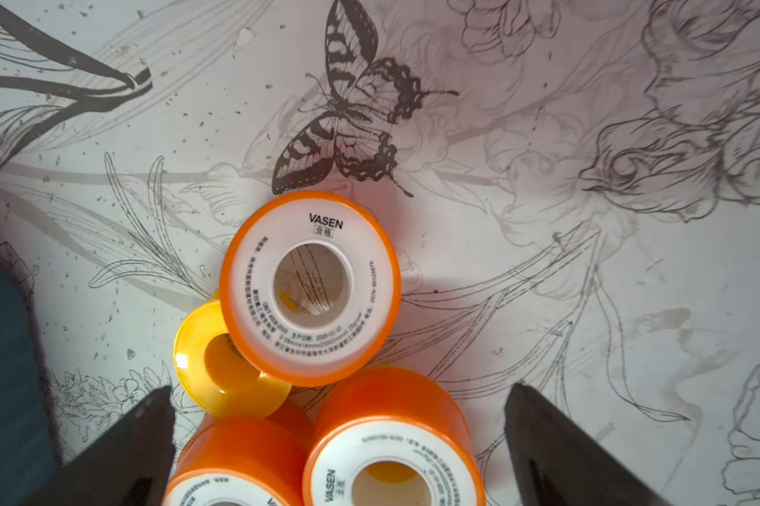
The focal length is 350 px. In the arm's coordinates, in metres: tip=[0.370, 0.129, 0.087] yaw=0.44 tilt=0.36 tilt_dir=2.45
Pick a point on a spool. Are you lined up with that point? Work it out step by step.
Spool: pixel (378, 456)
Where the gripper would land: (360, 330)
Gap right in the picture ≈ 0.009 m
Gap up in the picture ≈ -0.043 m
Picture right, in the arm's axes = (cos(yaw), sin(yaw)) = (cos(0.44), sin(0.44)) = (0.905, 0.426)
Picture up, in the arm's axes = (-sin(yaw), cos(yaw)) = (-0.426, 0.905)
Move = gap right × picture right + gap up × picture up = 0.009 × (0.905, 0.426) + (-0.043) × (-0.426, 0.905) = (0.026, -0.035) m
Goal = tip + move = (0.370, 0.129) + (0.026, -0.035) = (0.396, 0.094) m
Length of the move = √(0.026² + (-0.035)²) = 0.044 m
Lined up (within 0.02 m)? 0.044 ≥ 0.02, so no
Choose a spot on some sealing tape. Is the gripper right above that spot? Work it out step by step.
Sealing tape: pixel (226, 385)
Where the gripper would land: (360, 330)
Gap right in the picture ≈ -0.065 m
Gap up in the picture ≈ -0.037 m
Picture right, in the arm's axes = (cos(yaw), sin(yaw)) = (cos(0.44), sin(0.44)) = (0.905, 0.426)
Picture up, in the arm's axes = (-sin(yaw), cos(yaw)) = (-0.426, 0.905)
Move = gap right × picture right + gap up × picture up = -0.065 × (0.905, 0.426) + (-0.037) × (-0.426, 0.905) = (-0.043, -0.061) m
Goal = tip + move = (0.370, 0.129) + (-0.043, -0.061) = (0.327, 0.068) m
Length of the move = √((-0.043)² + (-0.061)²) = 0.075 m
Lined up (within 0.02 m)? 0.075 ≥ 0.02, so no
